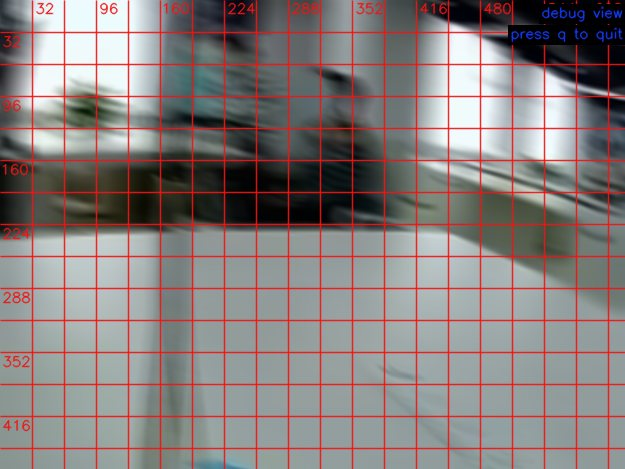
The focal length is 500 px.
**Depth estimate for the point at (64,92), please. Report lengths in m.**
3.79

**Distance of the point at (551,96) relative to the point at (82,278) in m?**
6.87

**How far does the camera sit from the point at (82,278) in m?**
0.52

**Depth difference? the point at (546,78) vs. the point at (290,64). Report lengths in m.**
1.32

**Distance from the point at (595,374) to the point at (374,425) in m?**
0.34

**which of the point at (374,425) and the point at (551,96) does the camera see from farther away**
point at (551,96)

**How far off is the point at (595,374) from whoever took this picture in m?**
0.50

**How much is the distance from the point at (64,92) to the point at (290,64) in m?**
2.13

